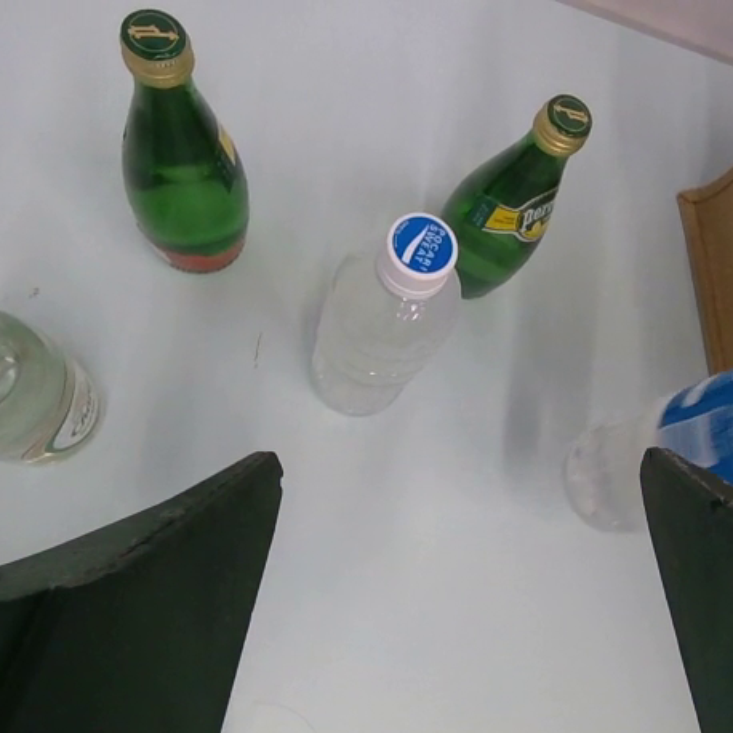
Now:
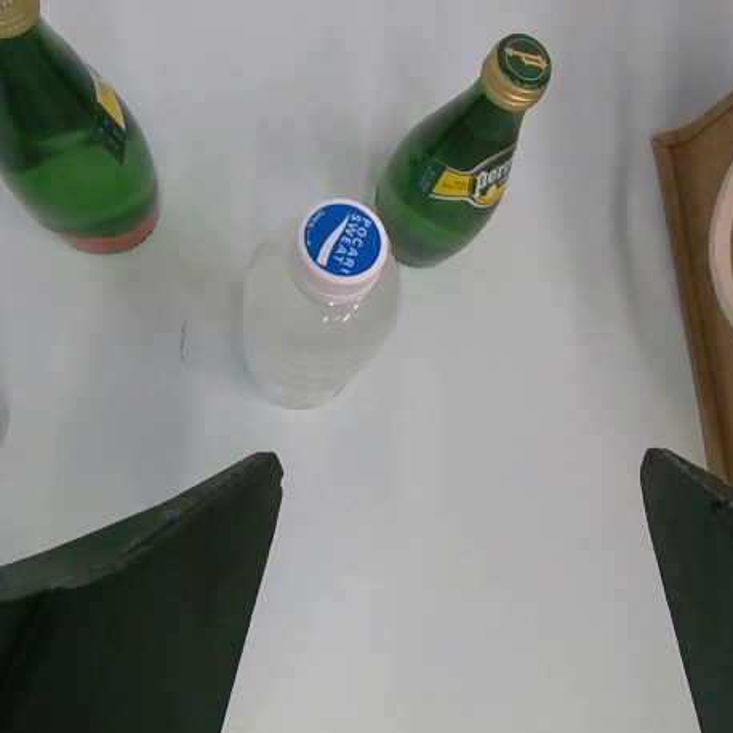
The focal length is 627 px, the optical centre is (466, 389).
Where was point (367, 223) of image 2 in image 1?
[442, 233]
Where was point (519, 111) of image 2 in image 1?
[563, 157]
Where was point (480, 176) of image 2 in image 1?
[527, 213]
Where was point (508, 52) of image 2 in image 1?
[556, 108]
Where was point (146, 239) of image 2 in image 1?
[232, 262]
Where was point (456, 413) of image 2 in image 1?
[495, 430]
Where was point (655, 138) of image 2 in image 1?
[680, 195]
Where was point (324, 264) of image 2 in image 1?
[407, 262]
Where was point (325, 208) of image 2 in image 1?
[409, 219]
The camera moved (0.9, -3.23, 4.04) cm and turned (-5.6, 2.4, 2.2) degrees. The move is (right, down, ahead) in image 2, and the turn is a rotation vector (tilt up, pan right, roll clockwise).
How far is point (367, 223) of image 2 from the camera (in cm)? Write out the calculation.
Match in image 1: (442, 233)
Lens distortion: small
Without the rotation = (442, 233) rotated by (5.6, -2.4, -2.2) degrees = (407, 167)
Shift in y = 167 - 223 = -56 px
Pixels from centre = 167 - 389 = -222 px
Depth = (focal length * move down - pixels from centre * move ahead) / shift = (627 * (-3.23) - (-222) * 4.04) / (-56) = (-2025.21 - (-896.88)) / (-56) = -1128.33 / (-56) = 20.1 cm
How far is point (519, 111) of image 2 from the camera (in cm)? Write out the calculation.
Match in image 1: (563, 157)
Lens distortion: small
Without the rotation = (563, 157) rotated by (5.6, -2.4, -2.2) degrees = (529, 83)
Shift in y = 83 - 111 = -28 px
Pixels from centre = 83 - 389 = -306 px
Depth = (focal length * move down - pixels from centre * move ahead) / shift = (627 * (-3.23) - (-306) * 4.04) / (-28) = (-2025.21 - (-1236.24)) / (-28) = -788.97 / (-28) = 28.2 cm
